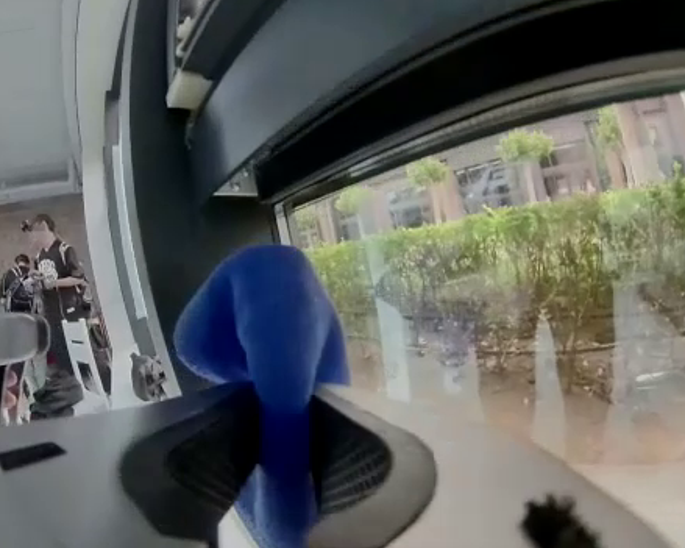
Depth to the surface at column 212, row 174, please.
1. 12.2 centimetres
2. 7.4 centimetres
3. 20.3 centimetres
1. 12.2 centimetres
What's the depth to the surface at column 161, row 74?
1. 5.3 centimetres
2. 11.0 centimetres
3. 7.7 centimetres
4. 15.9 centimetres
2. 11.0 centimetres
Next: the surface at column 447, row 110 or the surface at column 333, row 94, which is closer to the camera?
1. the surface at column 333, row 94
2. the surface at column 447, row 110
1. the surface at column 333, row 94
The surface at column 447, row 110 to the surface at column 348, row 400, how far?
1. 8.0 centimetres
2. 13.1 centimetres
2. 13.1 centimetres
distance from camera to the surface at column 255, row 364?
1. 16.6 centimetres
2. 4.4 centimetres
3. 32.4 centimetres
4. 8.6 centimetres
4. 8.6 centimetres
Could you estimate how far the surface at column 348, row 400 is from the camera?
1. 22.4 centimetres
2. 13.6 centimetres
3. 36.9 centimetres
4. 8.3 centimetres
4. 8.3 centimetres
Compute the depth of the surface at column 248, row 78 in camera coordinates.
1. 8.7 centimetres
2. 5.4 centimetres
1. 8.7 centimetres
